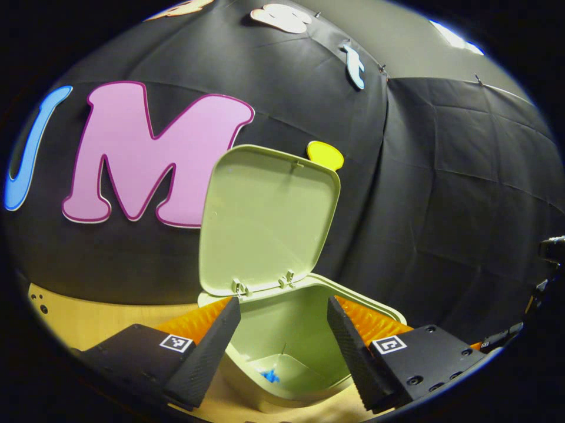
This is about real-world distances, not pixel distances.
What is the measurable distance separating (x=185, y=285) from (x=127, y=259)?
0.167 meters

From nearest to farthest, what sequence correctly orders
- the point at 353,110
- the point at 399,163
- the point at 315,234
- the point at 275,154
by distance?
the point at 275,154, the point at 315,234, the point at 353,110, the point at 399,163

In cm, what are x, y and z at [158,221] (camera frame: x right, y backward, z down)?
(-24.3, -31.3, 2.1)

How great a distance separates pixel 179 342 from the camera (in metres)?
0.060

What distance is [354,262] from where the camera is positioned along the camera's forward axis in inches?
31.00

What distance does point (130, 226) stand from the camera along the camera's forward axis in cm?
28.0

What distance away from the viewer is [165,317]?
16.22 inches

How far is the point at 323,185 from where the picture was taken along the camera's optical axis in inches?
11.15

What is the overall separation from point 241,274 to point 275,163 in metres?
0.163

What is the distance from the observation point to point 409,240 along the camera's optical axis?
63.1 centimetres

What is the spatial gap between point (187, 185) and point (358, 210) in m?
0.615

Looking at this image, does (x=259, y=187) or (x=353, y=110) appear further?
(x=353, y=110)

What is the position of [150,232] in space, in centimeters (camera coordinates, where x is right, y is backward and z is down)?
(-26.5, -30.9, 4.5)

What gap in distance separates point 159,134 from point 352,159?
57.2 centimetres

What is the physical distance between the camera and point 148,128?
0.831 feet

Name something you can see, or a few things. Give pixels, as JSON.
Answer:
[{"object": "small bluish scrap", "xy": [270, 375]}]

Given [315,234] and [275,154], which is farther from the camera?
[315,234]

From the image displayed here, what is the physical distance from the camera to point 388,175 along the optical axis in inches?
27.33
